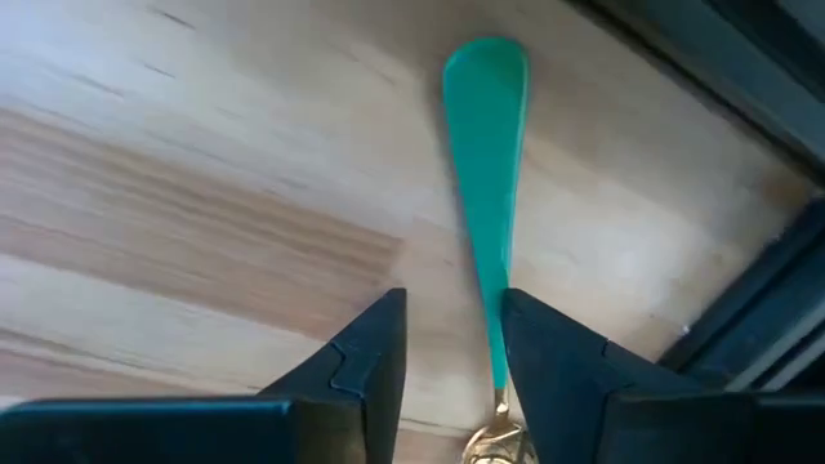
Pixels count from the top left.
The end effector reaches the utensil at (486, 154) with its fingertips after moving 0.1 inches right, 1.6 inches up and 0.6 inches back.
